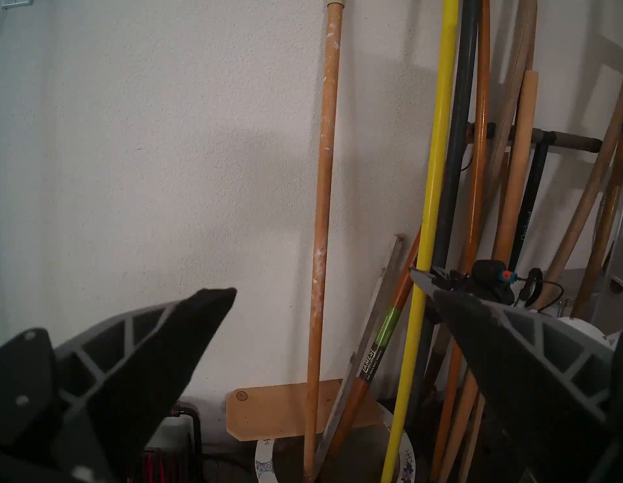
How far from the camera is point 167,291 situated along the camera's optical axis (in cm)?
64.7

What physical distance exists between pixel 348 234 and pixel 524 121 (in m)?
0.418

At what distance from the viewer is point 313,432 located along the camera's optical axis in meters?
0.672

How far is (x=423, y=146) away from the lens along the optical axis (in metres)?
0.617

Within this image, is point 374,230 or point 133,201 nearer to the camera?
point 133,201

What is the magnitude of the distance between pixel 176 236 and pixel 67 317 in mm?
316

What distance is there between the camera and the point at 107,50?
438 mm

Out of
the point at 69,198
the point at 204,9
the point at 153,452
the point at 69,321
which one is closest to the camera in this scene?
the point at 204,9

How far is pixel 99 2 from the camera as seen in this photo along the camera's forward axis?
0.401m

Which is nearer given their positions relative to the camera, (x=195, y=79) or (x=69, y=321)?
(x=195, y=79)

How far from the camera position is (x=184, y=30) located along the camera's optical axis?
0.450 meters

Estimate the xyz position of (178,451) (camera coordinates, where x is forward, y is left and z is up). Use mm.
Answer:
(798, 357, -561)

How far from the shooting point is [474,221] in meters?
0.564

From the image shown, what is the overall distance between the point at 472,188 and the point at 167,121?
0.558 m

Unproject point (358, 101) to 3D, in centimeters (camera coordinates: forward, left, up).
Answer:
(55.3, -8.5, 25.8)

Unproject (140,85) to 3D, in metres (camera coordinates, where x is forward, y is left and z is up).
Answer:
(0.474, 0.282, 0.249)

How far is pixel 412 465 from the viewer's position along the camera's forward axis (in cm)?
67.7

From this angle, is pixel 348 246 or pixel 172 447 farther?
pixel 172 447

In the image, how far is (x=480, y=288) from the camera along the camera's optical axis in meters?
0.410

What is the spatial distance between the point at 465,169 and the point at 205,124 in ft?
1.791

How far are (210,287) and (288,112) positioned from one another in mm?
386

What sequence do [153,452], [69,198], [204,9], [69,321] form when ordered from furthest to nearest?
[153,452] > [69,321] > [69,198] > [204,9]

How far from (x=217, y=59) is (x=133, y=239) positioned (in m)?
0.361
